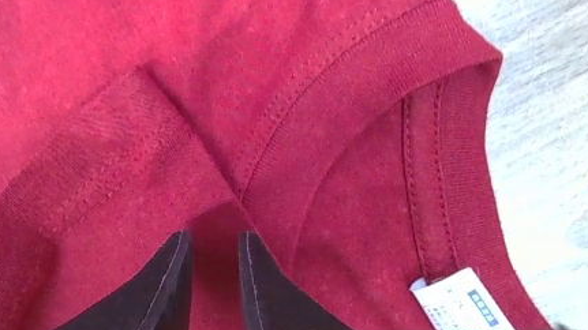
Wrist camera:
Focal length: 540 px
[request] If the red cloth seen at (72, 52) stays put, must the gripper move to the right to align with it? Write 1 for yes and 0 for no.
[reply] 0
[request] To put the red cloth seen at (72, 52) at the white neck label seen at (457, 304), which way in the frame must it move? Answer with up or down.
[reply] down
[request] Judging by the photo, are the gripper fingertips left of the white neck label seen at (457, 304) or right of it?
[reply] left
